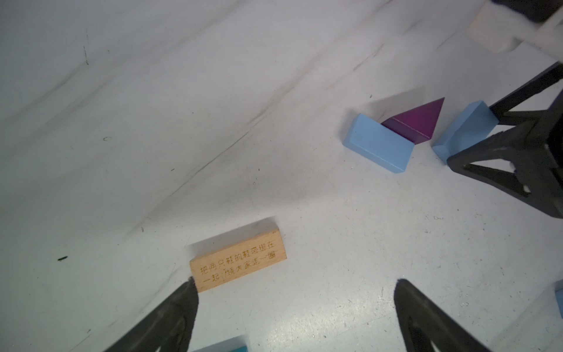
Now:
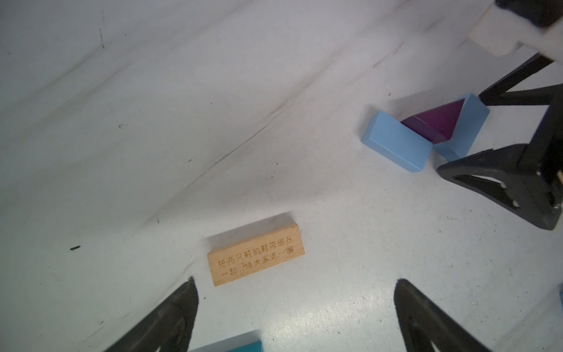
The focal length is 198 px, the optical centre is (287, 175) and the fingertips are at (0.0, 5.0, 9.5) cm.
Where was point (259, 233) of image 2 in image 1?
[242, 239]
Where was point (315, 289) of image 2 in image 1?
[300, 293]
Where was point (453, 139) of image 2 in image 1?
[435, 138]
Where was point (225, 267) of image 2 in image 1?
[208, 274]
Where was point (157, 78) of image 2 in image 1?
[140, 90]
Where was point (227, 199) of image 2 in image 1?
[210, 206]
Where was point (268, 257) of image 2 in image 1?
[250, 263]
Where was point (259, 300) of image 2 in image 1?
[244, 305]
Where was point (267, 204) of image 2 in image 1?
[250, 210]
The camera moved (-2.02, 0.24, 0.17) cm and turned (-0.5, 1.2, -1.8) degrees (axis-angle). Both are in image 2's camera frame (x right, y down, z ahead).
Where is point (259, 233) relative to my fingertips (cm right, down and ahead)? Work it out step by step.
Same point in image 1: (242, 239)
Lens distortion: small
Corrected for the turn = (242, 239) rotated by (0.5, -1.2, 1.8) degrees = (236, 236)
Shift in x = 236 − 259 = -23 px
Pixels from centre = 236 − 287 = -51 px
Depth = (focal length × move right − pixels from centre × move ahead) / shift = (198 × (-2.02) − (-51) × 0.17) / (-23) = (-399.96 − (-8.67)) / (-23) = -391.29 / (-23) = 17.0 cm
Right of the camera ≈ -2.4 cm
Down from the camera ≈ 4.7 cm
From the fingertips = (right, down, depth) − fingertips = (-2.4, 4.7, 17.0) − (0.0, 5.0, 9.5) = (-2.4, -0.3, 7.5) cm
Between the fingers? no
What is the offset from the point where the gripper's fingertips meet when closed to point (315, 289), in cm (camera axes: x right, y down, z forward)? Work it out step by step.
Same point in image 1: (300, 293)
Lens distortion: small
Corrected for the turn = (300, 293) rotated by (0.5, -1.2, 1.8) degrees = (292, 291)
Shift in x = 292 − 315 = -23 px
Pixels from centre = 292 − 287 = 5 px
Depth = (focal length × move right − pixels from centre × move ahead) / shift = (198 × (-2.02) − 5 × 0.17) / (-23) = (-399.96 − 0.85) / (-23) = -400.81 / (-23) = 17.4 cm
Right of the camera ≈ 2.5 cm
Down from the camera ≈ 9.3 cm
From the fingertips = (right, down, depth) − fingertips = (2.5, 9.3, 17.4) − (0.0, 5.0, 9.5) = (2.5, 4.3, 7.9) cm
Between the fingers? no
